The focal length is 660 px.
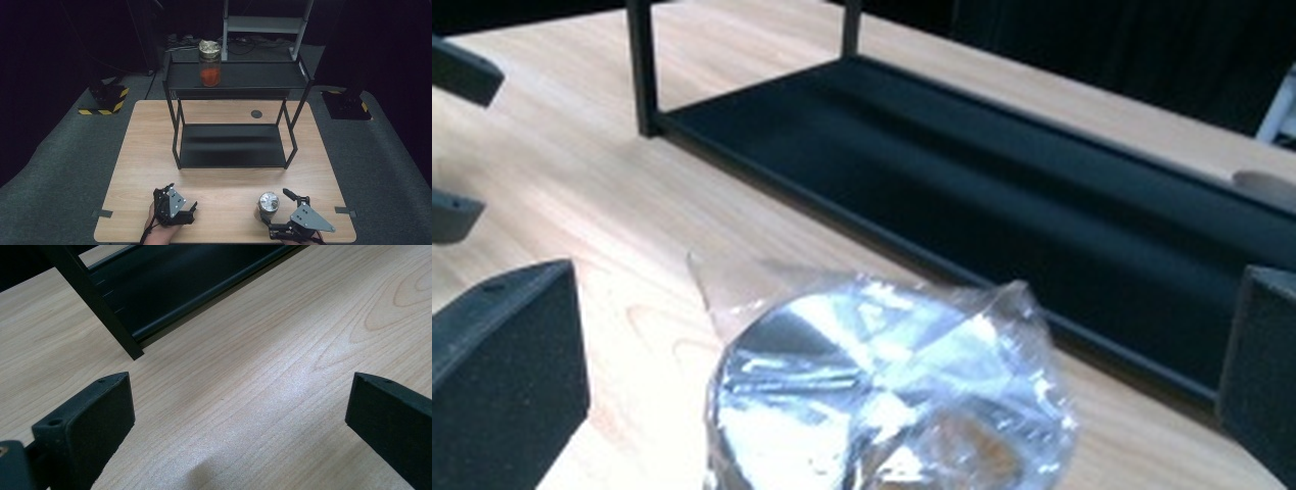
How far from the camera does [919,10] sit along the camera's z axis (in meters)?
1.464

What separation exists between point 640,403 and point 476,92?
6.50 inches

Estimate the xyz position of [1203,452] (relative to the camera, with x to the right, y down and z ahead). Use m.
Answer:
(0.111, 0.068, 0.221)

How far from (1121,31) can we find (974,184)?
201.5cm

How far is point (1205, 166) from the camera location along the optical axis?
0.428m

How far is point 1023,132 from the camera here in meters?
0.407

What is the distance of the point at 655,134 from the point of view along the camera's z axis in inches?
13.95

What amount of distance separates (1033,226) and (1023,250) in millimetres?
22

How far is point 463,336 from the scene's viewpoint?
0.217ft

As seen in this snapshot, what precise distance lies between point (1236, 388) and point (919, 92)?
0.368 m

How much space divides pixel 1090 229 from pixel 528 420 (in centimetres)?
28.5

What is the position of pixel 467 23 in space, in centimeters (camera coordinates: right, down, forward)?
(-72.3, -40.4, 116.6)

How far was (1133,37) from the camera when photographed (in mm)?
2080

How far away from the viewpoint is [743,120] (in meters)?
0.366

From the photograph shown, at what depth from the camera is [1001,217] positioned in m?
0.316

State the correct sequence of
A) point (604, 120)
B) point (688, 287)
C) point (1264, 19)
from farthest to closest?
point (1264, 19), point (604, 120), point (688, 287)

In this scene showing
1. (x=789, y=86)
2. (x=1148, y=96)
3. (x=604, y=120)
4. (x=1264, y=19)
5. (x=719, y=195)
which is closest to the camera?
(x=719, y=195)

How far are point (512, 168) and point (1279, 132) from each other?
1.744 meters

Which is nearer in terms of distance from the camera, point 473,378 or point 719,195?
point 473,378

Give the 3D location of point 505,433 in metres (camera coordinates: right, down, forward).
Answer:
(-0.039, 0.021, 0.071)

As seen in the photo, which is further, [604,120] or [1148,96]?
[1148,96]

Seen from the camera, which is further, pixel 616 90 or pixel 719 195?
pixel 616 90

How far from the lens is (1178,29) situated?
198.6 centimetres
